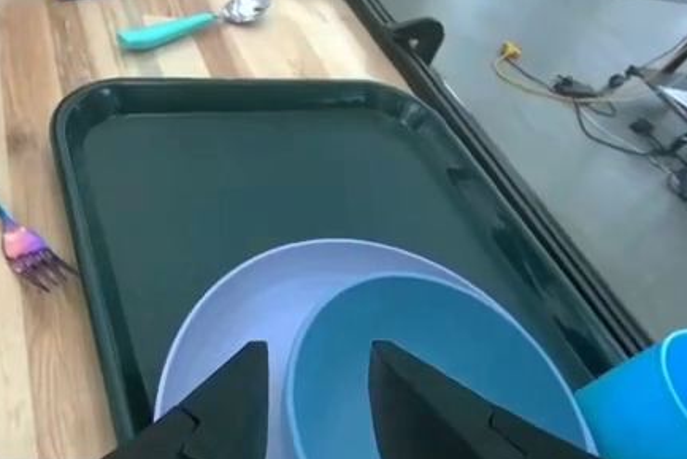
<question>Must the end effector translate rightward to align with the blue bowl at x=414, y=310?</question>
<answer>yes</answer>
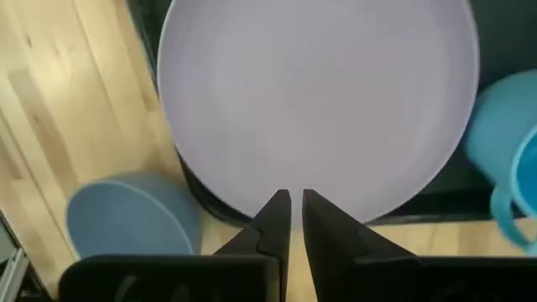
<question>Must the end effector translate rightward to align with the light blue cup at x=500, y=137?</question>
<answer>yes</answer>
